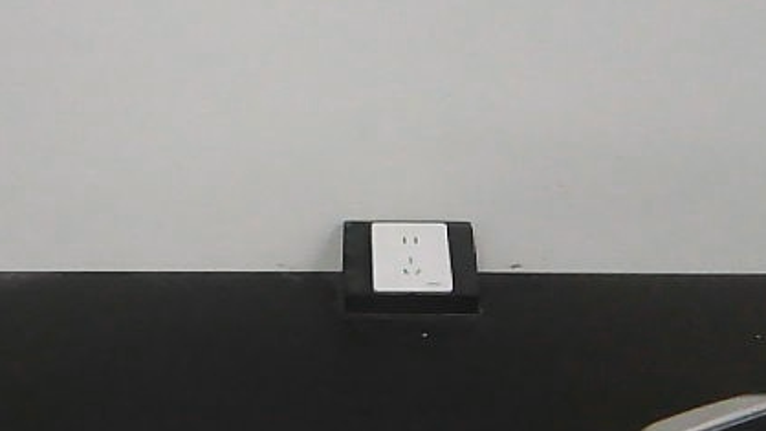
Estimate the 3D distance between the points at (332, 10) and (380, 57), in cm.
7.1
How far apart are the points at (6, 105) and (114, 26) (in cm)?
15.4
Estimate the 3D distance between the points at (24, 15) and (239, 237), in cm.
33.4
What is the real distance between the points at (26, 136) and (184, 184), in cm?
17.9
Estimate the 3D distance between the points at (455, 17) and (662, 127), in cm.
26.6
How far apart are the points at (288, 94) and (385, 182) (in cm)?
14.9
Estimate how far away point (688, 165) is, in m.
1.02
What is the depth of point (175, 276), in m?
1.05
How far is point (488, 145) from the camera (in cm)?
99.3
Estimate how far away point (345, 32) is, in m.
0.94
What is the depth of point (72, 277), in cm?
105.0
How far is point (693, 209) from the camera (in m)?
1.03
